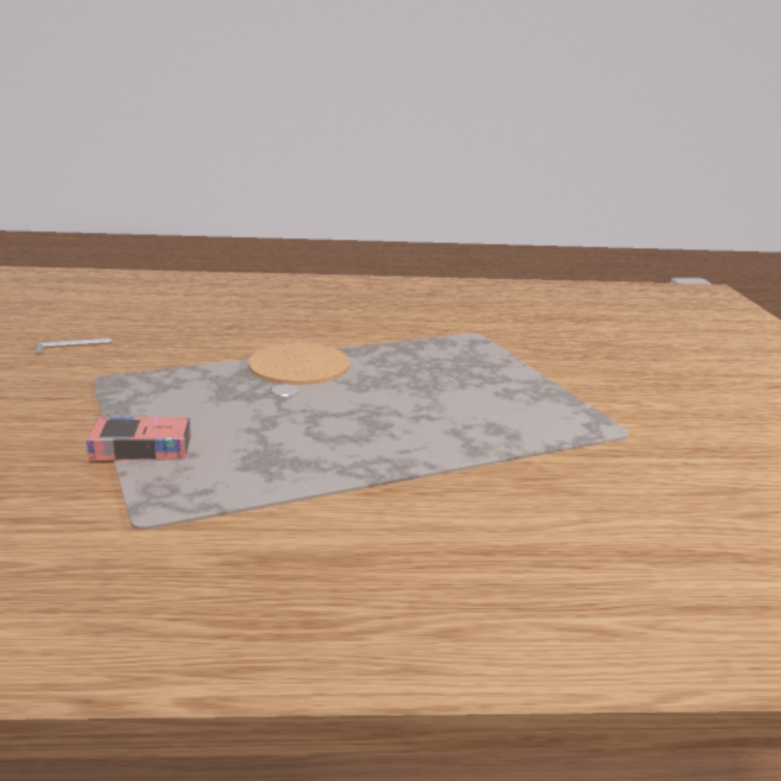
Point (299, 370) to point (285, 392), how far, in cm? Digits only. 4
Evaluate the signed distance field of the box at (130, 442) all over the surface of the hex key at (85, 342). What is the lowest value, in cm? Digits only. 19
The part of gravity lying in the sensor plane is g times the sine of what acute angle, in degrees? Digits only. 66
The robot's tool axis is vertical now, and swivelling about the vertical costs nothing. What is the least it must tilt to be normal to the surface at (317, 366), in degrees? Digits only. 0
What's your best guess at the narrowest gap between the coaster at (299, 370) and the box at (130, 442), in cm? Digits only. 11
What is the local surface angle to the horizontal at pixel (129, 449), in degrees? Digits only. 90
